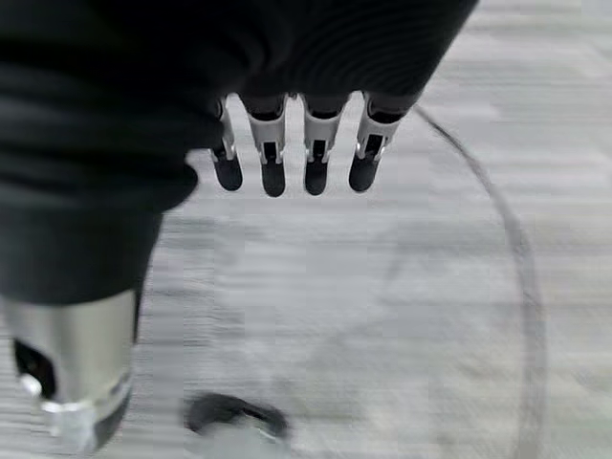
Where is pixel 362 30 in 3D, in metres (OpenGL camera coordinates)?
(0.015, 0.046, -0.065)

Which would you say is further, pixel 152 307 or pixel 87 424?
pixel 152 307

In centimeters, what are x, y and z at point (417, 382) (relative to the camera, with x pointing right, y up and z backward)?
(20.9, -23.0, -50.2)

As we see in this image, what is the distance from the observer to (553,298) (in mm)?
535

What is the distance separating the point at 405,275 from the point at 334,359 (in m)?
0.200

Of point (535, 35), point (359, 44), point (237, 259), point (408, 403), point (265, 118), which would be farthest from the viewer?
point (535, 35)

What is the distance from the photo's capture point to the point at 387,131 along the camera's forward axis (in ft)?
0.457

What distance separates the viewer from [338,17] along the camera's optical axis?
0.061 meters

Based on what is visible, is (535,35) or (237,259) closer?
(237,259)

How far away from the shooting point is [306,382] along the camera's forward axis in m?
0.509

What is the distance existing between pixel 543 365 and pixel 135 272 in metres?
0.656

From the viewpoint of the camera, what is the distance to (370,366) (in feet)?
1.684

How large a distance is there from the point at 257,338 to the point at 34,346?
48.9 centimetres

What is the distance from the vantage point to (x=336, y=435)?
484mm

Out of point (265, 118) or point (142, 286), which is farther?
point (265, 118)

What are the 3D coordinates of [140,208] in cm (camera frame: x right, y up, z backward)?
(-3.2, 0.8, -6.5)

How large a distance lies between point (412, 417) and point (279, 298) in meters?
0.288

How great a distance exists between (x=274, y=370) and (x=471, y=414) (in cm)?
32.4

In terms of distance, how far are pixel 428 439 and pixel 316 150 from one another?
20.27 inches

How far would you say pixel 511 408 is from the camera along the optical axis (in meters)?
0.484

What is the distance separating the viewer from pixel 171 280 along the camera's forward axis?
0.570m

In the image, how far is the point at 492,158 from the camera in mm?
614

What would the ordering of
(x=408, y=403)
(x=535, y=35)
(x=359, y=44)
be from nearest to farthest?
(x=359, y=44) → (x=408, y=403) → (x=535, y=35)
